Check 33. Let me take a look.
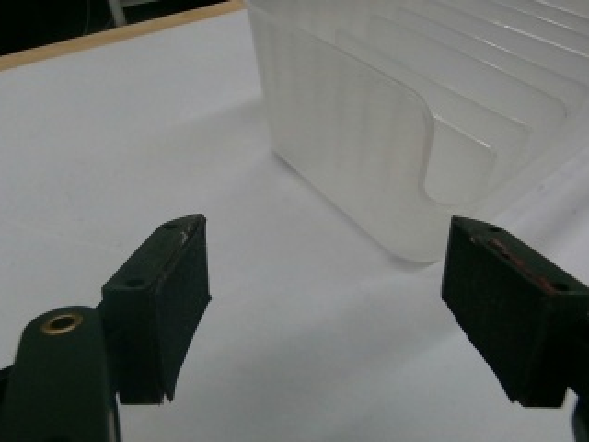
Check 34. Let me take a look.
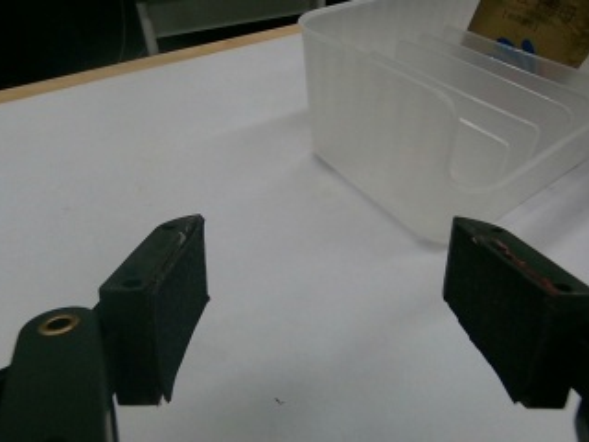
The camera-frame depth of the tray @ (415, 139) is 19.7 centimeters.
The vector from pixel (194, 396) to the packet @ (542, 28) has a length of 32.9 centimeters.
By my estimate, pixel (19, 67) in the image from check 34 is 142.4 centimeters from the camera.
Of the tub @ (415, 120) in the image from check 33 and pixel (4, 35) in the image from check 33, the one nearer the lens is the tub @ (415, 120) in the image from check 33.
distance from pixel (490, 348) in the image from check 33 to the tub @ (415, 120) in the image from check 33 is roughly 8.4 centimeters
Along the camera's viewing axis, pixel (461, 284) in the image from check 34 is 9.7 centimeters out.
